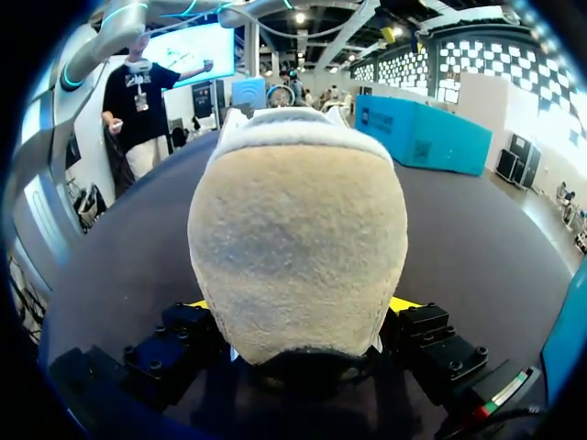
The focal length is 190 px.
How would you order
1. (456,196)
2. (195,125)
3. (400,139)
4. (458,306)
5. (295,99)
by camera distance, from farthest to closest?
1. (195,125)
2. (295,99)
3. (400,139)
4. (456,196)
5. (458,306)

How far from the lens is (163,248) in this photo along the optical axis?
16.9 cm

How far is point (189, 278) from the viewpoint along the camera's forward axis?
142 mm

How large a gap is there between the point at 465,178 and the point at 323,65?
6.28m

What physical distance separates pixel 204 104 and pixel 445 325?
5.40 meters

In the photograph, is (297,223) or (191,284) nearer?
(297,223)

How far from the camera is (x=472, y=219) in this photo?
209 millimetres

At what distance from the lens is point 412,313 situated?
7.1 cm

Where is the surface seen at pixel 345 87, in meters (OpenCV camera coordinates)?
(1.118, -3.980, 4.452)

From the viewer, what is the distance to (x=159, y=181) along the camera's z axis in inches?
12.72

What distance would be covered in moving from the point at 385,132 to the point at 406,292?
1.353 ft

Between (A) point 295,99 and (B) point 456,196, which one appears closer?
(B) point 456,196

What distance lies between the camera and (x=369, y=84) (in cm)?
438.3

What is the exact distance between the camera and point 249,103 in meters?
2.52

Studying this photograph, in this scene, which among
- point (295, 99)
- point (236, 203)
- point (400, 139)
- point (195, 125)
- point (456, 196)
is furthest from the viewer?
point (195, 125)

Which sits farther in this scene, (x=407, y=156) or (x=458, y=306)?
(x=407, y=156)

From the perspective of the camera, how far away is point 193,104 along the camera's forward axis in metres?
3.54

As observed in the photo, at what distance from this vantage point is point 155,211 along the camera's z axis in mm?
229

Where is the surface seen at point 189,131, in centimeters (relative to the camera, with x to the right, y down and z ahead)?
(-239.6, -192.3, 307.5)

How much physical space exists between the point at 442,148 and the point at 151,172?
714 millimetres

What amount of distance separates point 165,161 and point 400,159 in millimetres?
628

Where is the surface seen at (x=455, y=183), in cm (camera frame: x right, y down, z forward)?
(30.9, -8.7, 30.7)

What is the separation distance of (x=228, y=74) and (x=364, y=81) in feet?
16.05
